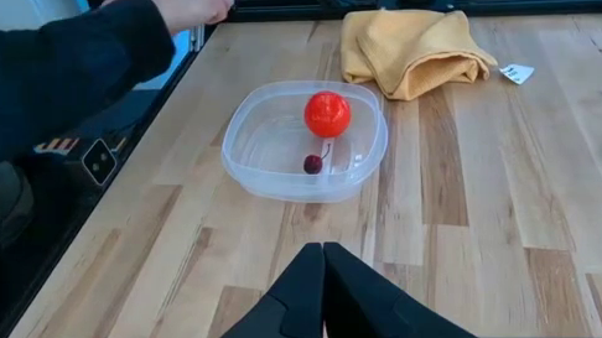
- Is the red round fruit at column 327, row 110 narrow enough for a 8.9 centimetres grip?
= yes
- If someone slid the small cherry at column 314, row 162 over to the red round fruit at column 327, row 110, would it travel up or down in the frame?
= up
